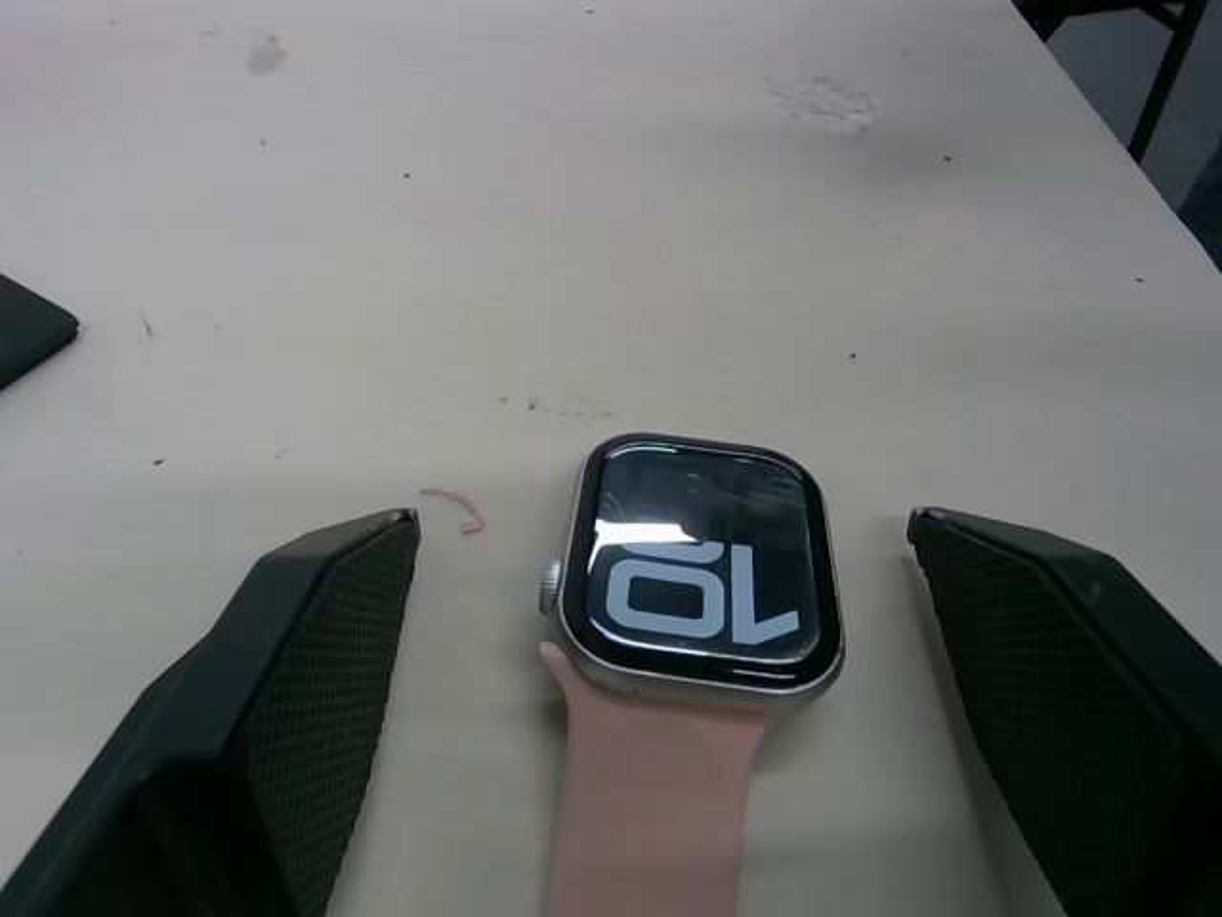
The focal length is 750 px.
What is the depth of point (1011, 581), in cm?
7.8
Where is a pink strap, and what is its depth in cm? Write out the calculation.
Pixel: (655, 772)
Endpoints: (564, 780), (747, 780)
Size in the image = 747 − 564 = 183 px
Actual size ≈ 2.2 cm
Distance = focal length × actual size ÷ size in the image = 750 × 2.2 ÷ 183 = 9.0 cm
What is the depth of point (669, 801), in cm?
8.9
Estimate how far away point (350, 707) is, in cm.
7.7
